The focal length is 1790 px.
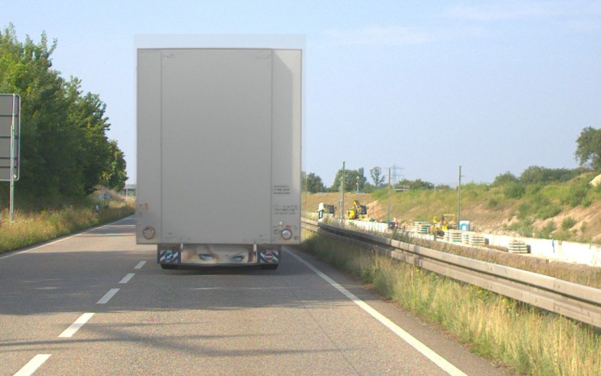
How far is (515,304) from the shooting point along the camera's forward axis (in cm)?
1959

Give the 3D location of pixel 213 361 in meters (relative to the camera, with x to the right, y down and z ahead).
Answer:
(-0.80, 1.58, 16.37)

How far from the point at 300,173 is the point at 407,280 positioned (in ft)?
22.7

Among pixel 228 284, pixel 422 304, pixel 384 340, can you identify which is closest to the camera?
pixel 384 340

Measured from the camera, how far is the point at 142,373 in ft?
50.5

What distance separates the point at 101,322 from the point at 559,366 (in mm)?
8186

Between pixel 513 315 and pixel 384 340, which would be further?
pixel 384 340

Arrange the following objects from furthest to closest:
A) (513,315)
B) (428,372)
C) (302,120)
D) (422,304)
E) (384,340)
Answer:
(302,120) > (422,304) > (384,340) > (513,315) > (428,372)

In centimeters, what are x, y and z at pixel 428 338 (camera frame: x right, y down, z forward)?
(135, 158, 1890)

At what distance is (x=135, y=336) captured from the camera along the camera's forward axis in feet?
62.9

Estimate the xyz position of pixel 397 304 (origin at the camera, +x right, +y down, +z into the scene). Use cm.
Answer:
(135, 161, 2487)

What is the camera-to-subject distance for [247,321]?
21.3 metres

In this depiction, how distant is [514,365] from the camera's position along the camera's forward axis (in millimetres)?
15883

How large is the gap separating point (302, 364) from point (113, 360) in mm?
1754

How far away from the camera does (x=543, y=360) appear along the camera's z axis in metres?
14.9

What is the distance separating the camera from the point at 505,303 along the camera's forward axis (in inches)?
781

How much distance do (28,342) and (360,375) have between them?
15.0ft

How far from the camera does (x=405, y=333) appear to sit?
64.4 feet

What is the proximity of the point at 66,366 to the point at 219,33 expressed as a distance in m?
17.7

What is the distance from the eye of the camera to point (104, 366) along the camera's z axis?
623 inches

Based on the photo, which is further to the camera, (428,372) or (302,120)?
(302,120)

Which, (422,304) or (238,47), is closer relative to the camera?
(422,304)

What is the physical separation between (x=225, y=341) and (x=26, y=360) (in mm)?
2929
